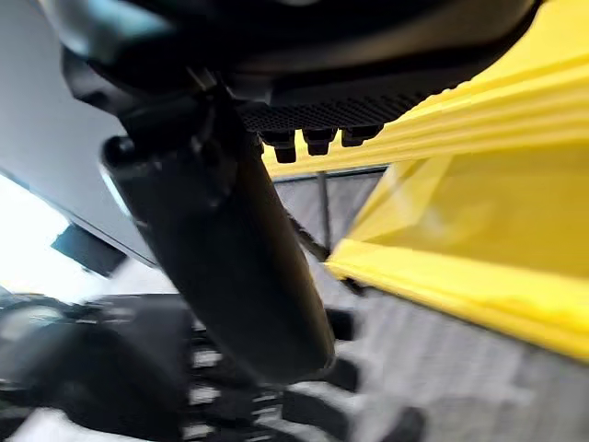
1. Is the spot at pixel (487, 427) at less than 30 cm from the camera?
No.
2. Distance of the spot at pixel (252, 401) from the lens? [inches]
6.2
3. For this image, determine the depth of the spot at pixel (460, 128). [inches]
8.7
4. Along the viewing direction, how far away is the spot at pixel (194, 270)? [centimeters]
6.1
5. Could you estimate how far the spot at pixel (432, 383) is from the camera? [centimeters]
61.5
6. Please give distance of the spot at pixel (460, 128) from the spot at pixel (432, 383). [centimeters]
60.2
